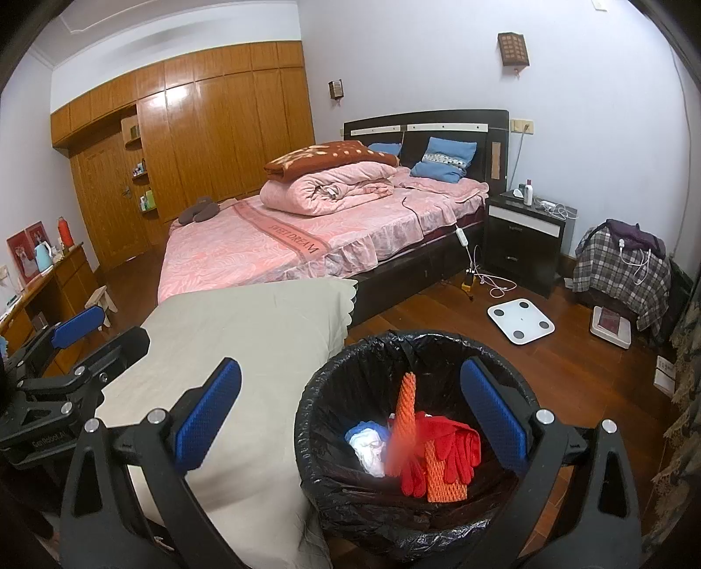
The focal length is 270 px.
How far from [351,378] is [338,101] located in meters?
3.223

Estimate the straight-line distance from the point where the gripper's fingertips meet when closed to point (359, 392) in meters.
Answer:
0.320

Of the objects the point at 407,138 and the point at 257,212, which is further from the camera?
the point at 407,138

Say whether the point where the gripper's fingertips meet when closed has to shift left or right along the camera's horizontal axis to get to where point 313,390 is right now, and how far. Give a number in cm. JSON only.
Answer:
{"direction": "left", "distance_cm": 5.3}

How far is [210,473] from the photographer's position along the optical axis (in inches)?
10.50

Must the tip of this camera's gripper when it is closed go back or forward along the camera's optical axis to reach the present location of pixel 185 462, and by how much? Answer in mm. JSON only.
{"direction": "back", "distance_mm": 66}

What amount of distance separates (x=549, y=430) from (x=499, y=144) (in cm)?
188.9

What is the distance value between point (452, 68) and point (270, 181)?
1592 millimetres

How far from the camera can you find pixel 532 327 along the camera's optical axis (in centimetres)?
106.2

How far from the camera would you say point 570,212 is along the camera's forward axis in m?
1.097

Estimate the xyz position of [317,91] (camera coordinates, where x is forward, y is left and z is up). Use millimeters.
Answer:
(2845, 452, 2593)

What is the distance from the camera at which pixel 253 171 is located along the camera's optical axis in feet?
10.283

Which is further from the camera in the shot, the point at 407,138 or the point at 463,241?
the point at 407,138

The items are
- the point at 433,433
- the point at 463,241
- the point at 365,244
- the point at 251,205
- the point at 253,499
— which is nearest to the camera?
the point at 253,499

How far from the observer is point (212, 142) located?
8.750ft

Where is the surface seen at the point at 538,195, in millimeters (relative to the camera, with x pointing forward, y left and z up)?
(1350, -1205, 588)

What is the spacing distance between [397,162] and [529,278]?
1.052 meters

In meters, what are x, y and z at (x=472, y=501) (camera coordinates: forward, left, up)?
(0.268, -0.176, -0.315)

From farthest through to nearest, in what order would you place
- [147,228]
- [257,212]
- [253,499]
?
1. [147,228]
2. [257,212]
3. [253,499]

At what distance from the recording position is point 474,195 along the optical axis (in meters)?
1.490

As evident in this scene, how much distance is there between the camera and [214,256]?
1098 mm

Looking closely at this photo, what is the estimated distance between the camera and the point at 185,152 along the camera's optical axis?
251.7 centimetres

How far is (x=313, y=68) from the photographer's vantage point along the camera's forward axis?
8.845 feet

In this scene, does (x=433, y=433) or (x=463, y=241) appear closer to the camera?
(x=433, y=433)

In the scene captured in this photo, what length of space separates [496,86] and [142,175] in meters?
3.816

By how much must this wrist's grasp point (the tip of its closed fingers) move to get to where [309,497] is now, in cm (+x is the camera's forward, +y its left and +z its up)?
(9.9, 4.8, -19.7)

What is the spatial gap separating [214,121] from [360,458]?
363.0 centimetres
